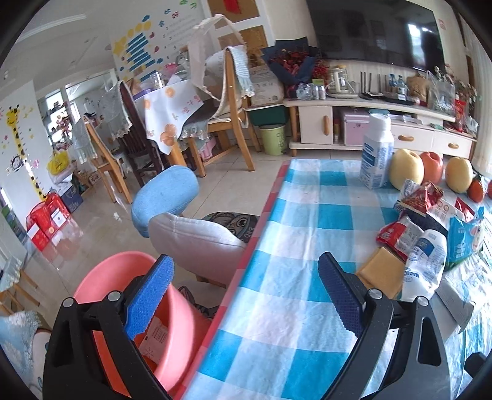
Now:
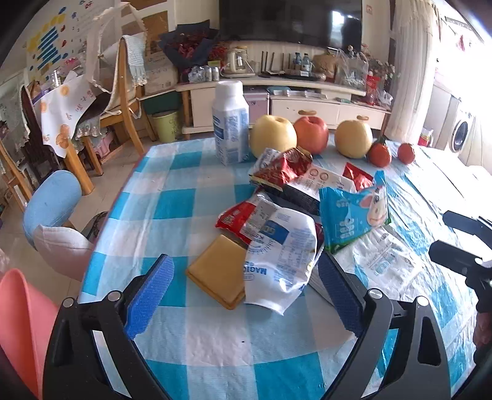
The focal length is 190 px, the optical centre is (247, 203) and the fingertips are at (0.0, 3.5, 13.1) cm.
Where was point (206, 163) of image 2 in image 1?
[351, 184]
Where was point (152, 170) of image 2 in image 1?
[302, 183]
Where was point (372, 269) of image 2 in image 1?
[470, 283]
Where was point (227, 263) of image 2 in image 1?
[388, 269]
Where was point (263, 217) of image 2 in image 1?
[410, 236]
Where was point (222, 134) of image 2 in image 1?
[373, 161]
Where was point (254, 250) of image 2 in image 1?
[412, 259]
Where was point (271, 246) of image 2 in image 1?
[422, 257]
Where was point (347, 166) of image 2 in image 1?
[457, 200]
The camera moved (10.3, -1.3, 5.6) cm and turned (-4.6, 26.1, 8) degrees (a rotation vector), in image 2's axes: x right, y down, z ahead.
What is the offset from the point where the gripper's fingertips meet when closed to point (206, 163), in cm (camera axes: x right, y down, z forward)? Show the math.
Match in image 1: (351, 184)
Lens distortion: too large to triangulate
Depth by eye ≈ 31.9 cm
Right of the camera ≈ -7.2 cm
Down from the camera ≈ -7.0 cm
From the fingertips = (right, down, depth) - fingertips = (-7.2, -7.0, 31.9) - (0.0, 3.5, 13.1) = (-7.2, -10.5, 18.8) cm
If I closed now, would that point be between the fingertips? no
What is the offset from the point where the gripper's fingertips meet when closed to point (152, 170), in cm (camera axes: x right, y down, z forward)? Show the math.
Match in image 1: (302, 183)
Lens distortion: too large to triangulate
Depth by eye ≈ 31.0 cm
Right of the camera ≈ -17.2 cm
Down from the camera ≈ -6.0 cm
From the fingertips = (right, down, depth) - fingertips = (-17.2, -6.0, 31.0) - (0.0, 3.5, 13.1) = (-17.2, -9.5, 17.9) cm
If I closed now, would that point be between the fingertips? no
